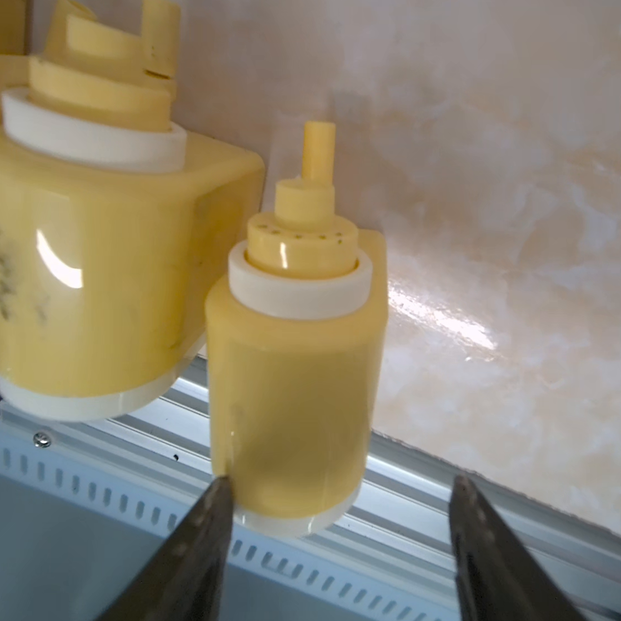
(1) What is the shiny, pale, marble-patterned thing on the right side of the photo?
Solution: A glossy marbled surface
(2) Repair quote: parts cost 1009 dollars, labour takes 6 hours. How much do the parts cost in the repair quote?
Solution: The parts cost 1009 dollars.
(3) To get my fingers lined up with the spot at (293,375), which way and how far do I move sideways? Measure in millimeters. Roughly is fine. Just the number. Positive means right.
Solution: -11
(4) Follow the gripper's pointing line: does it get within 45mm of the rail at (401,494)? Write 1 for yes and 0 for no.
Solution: 0
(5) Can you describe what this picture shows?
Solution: Two yellow containers with white rings and stepped, nozzle-like tops sit by a glossy marbled surface and a metal track, with a gripper's dark, blurry fingers open at the bottom.
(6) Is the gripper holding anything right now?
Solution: No, its dark fingers are open and don't appear to be gripping anything.
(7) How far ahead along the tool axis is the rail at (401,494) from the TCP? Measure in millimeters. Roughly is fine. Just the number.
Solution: 78
